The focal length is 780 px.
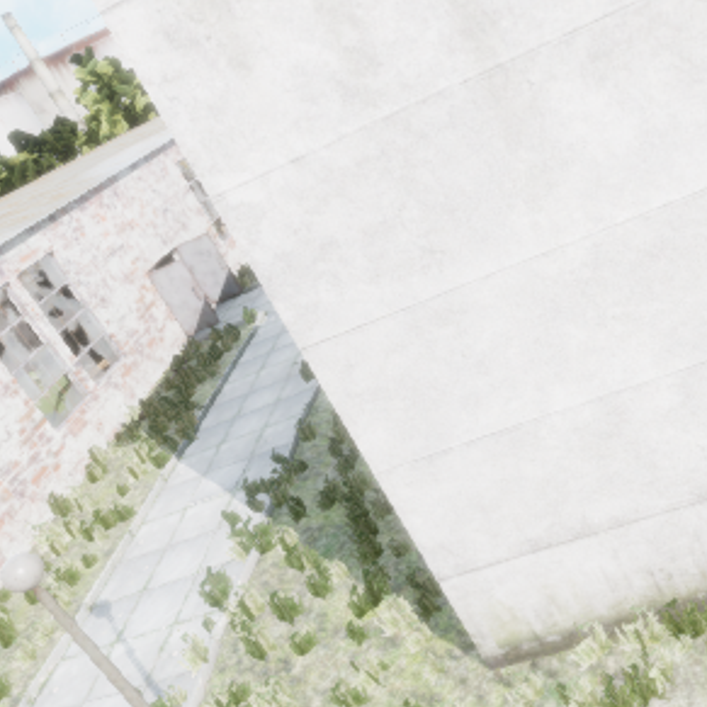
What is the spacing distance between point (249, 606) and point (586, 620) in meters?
4.85

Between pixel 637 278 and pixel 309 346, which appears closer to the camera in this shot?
pixel 637 278

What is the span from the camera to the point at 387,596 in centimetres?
874

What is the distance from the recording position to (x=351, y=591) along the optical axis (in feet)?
30.2

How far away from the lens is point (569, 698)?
21.9 feet

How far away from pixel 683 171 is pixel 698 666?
434 centimetres

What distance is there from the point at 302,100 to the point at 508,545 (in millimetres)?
4215

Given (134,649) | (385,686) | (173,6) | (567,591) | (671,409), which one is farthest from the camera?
(134,649)

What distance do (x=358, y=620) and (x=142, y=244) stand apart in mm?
16655

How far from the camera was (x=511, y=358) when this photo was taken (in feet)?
20.0

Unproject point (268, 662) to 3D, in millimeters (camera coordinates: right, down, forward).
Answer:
(-963, 3715, 9617)

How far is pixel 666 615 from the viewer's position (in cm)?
681

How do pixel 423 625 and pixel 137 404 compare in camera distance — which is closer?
pixel 423 625

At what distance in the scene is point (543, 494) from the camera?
666cm

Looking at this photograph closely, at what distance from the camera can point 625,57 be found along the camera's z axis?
16.2 ft

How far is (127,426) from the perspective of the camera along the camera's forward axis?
18.7m

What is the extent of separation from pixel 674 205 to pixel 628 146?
554 mm

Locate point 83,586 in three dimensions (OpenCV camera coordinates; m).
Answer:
(-4.40, 3.88, 13.65)

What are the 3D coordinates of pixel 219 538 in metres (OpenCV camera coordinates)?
(-2.04, 2.92, 12.72)

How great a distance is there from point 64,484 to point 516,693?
42.4ft

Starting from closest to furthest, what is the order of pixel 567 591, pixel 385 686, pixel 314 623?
pixel 567 591
pixel 385 686
pixel 314 623

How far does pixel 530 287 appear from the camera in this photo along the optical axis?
19.0 feet

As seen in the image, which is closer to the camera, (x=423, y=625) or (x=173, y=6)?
(x=173, y=6)
